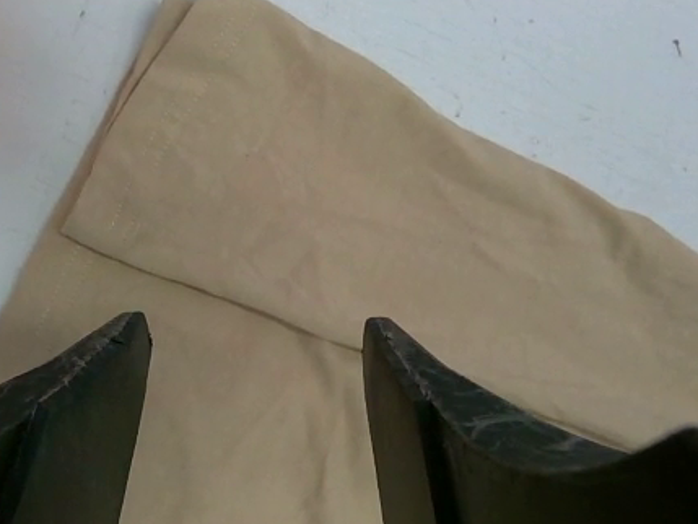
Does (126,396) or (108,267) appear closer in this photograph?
(126,396)

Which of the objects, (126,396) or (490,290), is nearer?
(126,396)

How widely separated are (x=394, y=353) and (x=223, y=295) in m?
0.146

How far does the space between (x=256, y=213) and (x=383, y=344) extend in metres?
0.146

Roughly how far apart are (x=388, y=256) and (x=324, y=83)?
0.079 meters

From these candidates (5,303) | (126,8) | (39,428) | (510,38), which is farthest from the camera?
(510,38)

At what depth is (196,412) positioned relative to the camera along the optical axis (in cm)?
24.4

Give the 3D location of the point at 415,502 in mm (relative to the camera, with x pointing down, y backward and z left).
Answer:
(35, -95, -10)

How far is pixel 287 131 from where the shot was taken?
10.56 inches

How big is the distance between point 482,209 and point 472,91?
58 millimetres

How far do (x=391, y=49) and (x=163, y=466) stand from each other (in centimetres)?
20.6

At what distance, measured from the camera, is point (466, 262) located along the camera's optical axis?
0.959 ft

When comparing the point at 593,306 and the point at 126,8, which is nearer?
the point at 126,8

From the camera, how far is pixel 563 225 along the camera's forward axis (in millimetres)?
308

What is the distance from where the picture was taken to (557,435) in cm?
8.4

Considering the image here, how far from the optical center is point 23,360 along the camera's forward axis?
0.224 m

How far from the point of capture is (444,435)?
0.082 metres

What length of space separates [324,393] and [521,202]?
0.126 meters

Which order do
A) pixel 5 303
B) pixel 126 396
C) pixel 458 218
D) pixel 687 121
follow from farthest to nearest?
pixel 687 121 > pixel 458 218 > pixel 5 303 > pixel 126 396

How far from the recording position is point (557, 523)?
0.173 feet

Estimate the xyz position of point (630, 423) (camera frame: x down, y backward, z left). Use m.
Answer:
(0.076, -0.313, -0.130)

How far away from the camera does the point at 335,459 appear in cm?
26.2

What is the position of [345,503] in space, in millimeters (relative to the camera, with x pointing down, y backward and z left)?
(98, -261, 2)
